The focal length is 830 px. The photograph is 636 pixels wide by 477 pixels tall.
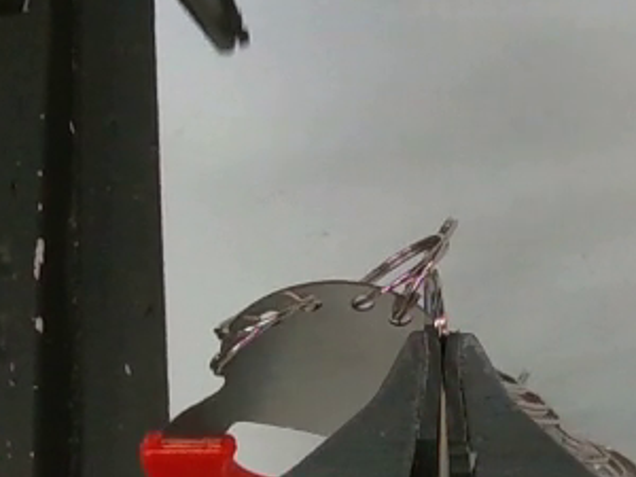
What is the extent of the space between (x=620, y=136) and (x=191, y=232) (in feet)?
0.530

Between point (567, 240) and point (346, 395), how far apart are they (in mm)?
150

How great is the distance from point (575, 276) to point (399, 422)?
19.9cm

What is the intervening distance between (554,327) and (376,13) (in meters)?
0.147

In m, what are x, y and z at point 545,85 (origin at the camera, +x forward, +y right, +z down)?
(0.312, 0.088, -0.059)

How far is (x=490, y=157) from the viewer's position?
303mm

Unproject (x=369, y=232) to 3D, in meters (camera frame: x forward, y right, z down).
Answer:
(0.298, 0.019, -0.002)

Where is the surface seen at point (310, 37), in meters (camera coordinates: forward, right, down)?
(0.336, -0.002, -0.080)

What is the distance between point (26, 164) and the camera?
0.326 m

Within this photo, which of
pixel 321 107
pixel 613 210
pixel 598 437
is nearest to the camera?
pixel 598 437

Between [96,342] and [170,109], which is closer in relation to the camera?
[96,342]

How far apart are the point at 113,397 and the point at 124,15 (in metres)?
0.163

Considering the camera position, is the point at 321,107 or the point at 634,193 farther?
the point at 321,107

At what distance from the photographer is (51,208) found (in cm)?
32.2

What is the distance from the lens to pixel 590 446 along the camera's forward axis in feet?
0.827

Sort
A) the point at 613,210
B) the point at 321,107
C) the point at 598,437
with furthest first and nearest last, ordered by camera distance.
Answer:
1. the point at 321,107
2. the point at 613,210
3. the point at 598,437

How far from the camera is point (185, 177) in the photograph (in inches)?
12.49

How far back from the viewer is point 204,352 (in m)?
0.289

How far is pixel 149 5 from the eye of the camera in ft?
1.187

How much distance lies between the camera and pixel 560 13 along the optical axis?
32.5cm

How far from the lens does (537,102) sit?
310 mm

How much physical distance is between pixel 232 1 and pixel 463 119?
0.194m

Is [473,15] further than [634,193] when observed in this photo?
Yes
